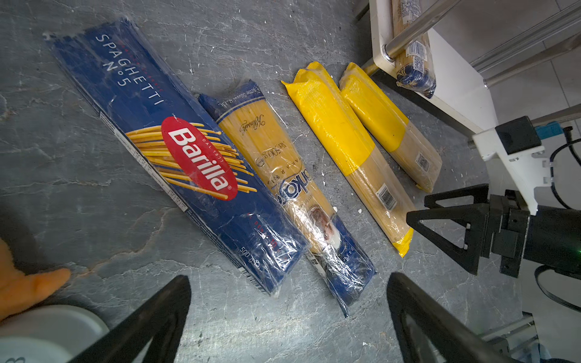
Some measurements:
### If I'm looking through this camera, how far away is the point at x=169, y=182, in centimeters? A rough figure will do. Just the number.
17

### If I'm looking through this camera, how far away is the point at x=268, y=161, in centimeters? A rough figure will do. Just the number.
22

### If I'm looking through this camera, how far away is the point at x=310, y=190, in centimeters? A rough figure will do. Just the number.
24

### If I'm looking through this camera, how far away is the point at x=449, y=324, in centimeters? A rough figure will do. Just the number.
6

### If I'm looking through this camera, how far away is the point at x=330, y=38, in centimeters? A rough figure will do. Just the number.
38

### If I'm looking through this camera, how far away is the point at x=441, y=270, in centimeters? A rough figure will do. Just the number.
39

